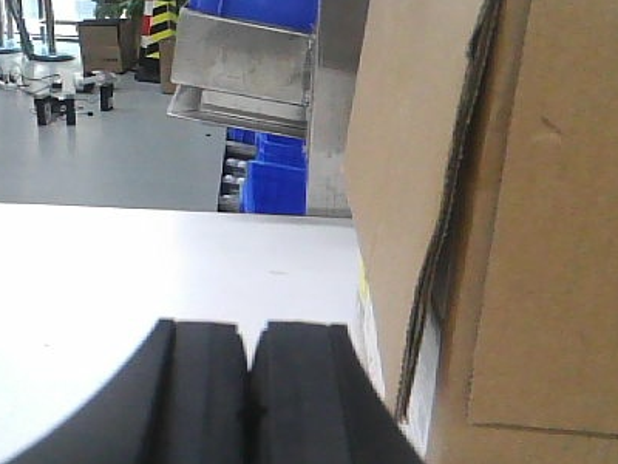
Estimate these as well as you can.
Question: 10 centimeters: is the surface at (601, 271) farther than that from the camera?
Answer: yes

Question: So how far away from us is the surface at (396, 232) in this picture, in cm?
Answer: approximately 28 centimeters

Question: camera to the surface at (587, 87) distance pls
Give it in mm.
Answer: approximately 200 millimeters

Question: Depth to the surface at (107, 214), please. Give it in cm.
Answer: approximately 71 centimeters

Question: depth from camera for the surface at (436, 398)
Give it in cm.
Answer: approximately 24 centimeters

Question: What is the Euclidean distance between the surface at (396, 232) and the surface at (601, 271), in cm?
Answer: approximately 8 centimeters

